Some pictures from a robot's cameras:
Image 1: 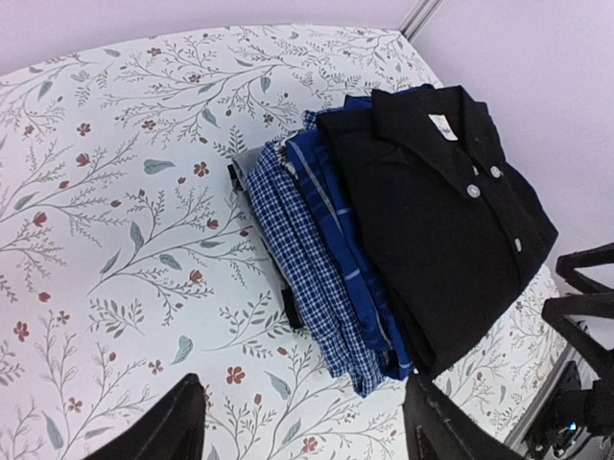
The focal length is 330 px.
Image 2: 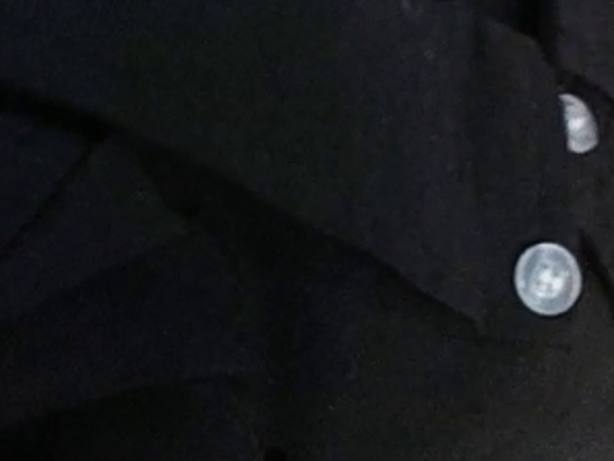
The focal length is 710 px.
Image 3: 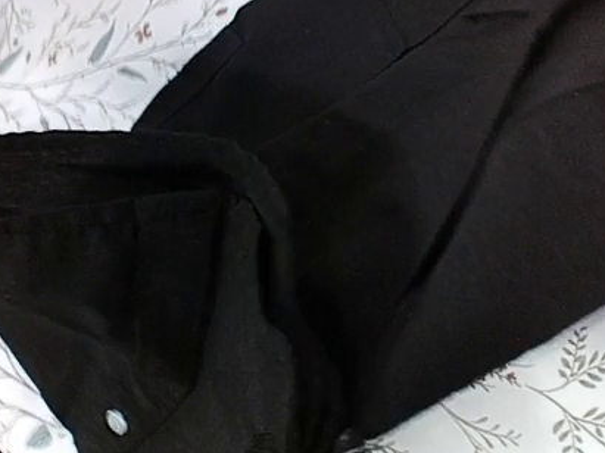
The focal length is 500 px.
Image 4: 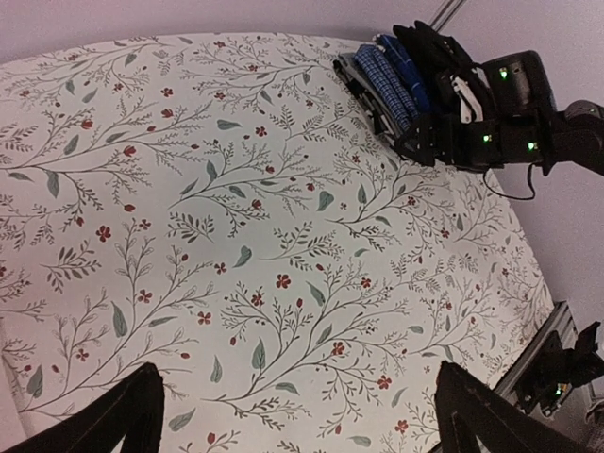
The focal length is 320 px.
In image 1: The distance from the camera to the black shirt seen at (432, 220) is 21.8 cm.
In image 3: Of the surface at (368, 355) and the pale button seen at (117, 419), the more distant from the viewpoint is the pale button seen at (117, 419).
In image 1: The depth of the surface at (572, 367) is 40.7 cm.
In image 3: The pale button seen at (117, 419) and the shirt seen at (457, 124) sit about 22.7 cm from each other.
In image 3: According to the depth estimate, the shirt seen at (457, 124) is 20.6 cm from the camera.
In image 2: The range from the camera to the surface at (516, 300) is 11.6 cm.
